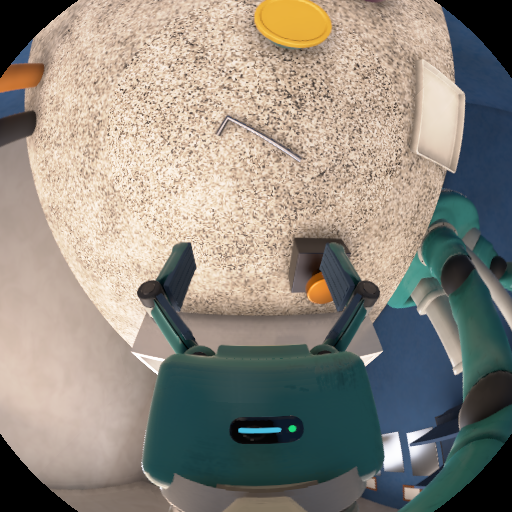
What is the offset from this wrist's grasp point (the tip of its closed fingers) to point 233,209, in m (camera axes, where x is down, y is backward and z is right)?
(-0.062, -0.111, -0.032)

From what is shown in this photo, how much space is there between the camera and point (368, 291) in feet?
0.290

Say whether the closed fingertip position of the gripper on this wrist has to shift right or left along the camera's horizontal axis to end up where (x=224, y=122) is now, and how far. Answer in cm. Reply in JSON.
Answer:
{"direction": "left", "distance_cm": 3.7}

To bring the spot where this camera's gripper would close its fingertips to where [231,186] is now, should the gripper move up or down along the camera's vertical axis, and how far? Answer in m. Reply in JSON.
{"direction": "up", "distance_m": 0.088}

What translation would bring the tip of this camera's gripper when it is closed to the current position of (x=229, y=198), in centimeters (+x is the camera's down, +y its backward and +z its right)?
(-7.5, -10.1, -3.7)

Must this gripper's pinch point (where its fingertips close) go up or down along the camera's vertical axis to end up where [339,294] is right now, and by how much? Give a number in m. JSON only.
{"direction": "down", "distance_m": 0.024}

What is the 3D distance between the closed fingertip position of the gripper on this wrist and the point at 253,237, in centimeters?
14.1

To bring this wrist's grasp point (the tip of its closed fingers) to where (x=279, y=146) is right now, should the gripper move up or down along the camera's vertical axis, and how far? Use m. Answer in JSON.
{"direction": "up", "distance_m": 0.125}

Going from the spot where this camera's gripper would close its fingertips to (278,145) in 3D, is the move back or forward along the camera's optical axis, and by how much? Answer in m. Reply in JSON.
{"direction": "forward", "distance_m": 0.053}

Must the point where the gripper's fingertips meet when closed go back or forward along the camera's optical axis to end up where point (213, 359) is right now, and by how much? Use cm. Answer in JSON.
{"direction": "back", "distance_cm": 8.4}

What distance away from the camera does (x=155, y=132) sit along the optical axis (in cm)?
17.7

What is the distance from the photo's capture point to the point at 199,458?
2.5cm

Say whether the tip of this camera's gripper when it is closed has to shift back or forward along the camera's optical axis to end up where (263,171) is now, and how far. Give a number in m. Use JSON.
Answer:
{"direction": "forward", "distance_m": 0.080}

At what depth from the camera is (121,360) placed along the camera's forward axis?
226.8 centimetres

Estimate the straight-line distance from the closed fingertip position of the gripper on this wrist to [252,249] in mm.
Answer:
151

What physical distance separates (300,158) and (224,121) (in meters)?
0.099

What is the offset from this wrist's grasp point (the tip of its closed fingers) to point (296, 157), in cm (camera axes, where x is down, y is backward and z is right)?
(-11.6, -6.1, 4.6)

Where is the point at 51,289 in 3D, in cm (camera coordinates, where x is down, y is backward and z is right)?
(37.2, -116.2, -227.3)
